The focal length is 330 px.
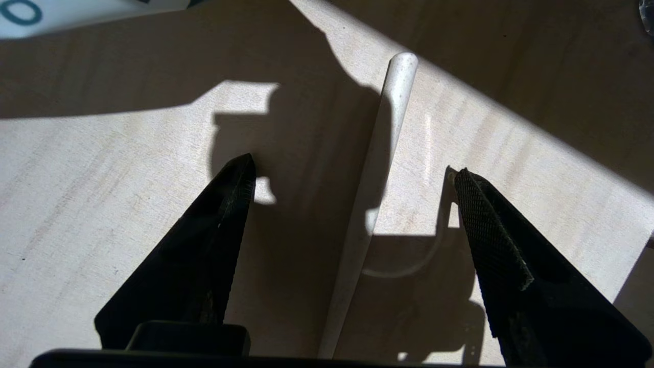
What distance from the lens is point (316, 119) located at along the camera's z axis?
12.4cm

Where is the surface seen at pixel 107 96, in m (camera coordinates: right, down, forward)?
(-0.078, -0.030, 0.115)

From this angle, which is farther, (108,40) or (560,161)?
(560,161)

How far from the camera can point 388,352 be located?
0.137 meters

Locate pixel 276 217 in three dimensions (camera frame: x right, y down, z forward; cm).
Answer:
(-2.1, 1.3, 12.7)

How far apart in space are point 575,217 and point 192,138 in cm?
15.7

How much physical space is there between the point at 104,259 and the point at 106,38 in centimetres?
7.9

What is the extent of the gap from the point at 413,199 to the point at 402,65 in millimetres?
51

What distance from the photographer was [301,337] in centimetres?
13.3

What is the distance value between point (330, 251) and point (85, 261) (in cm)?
9.1

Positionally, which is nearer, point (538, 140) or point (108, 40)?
point (108, 40)

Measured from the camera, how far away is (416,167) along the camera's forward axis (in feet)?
0.424

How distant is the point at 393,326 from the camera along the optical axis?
13.6 cm

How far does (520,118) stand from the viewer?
13.1cm

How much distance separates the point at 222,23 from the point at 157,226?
77 millimetres

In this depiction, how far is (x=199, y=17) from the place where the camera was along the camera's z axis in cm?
11.4

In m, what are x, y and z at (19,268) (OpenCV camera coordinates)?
(-0.113, 0.031, 0.119)

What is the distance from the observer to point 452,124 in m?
0.129

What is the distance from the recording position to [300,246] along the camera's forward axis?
129mm

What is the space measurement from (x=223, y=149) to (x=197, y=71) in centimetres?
2.9
